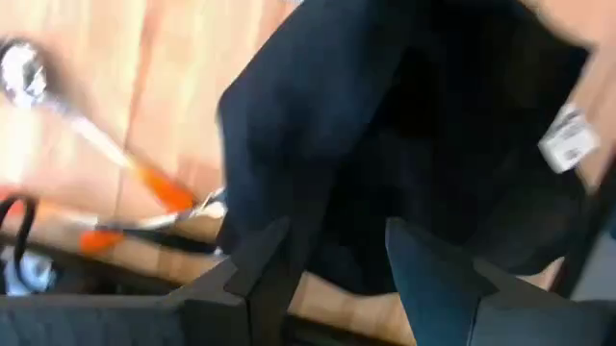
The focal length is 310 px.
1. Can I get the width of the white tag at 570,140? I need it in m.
0.039 meters.
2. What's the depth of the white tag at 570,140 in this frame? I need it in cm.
22.5 centimeters.
